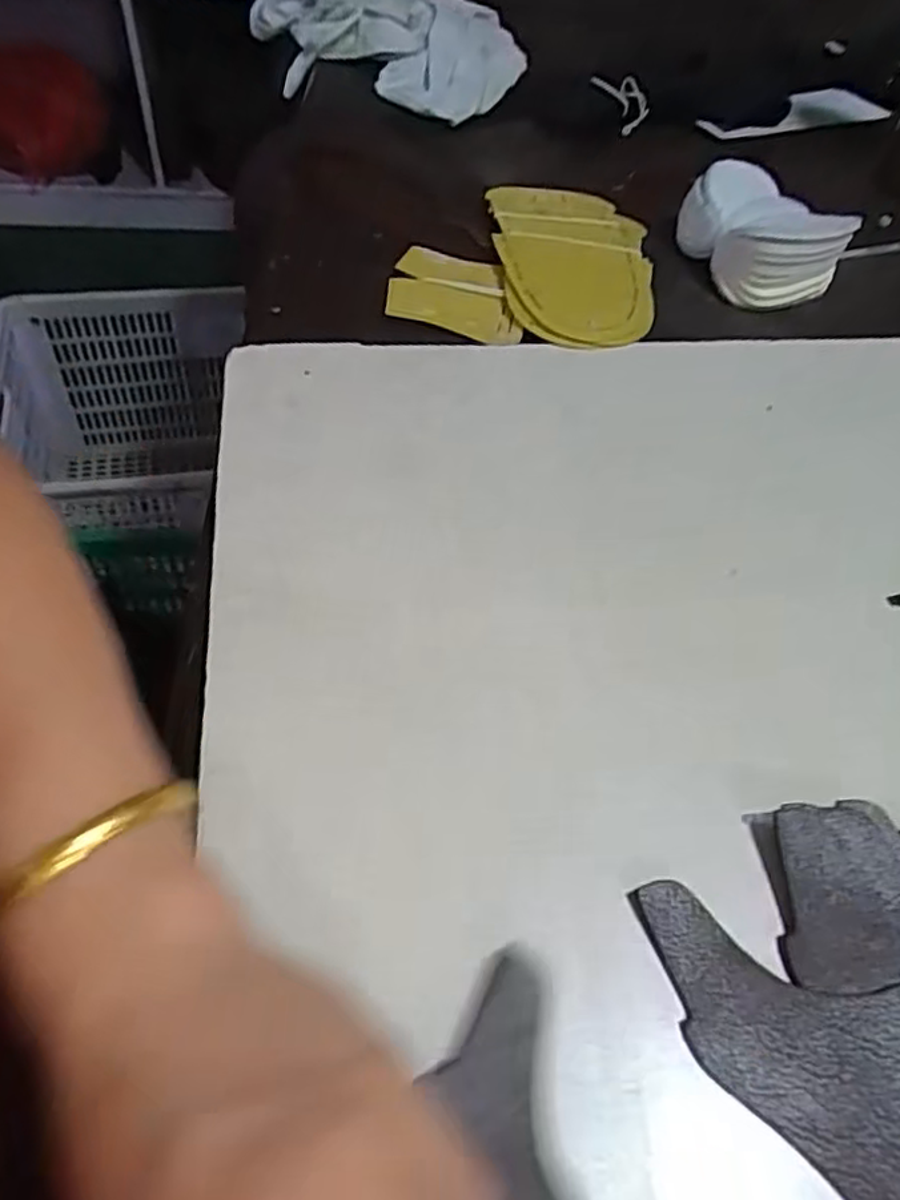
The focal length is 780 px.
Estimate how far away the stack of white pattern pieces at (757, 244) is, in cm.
52.6
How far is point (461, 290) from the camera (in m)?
0.475
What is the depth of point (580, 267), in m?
0.498
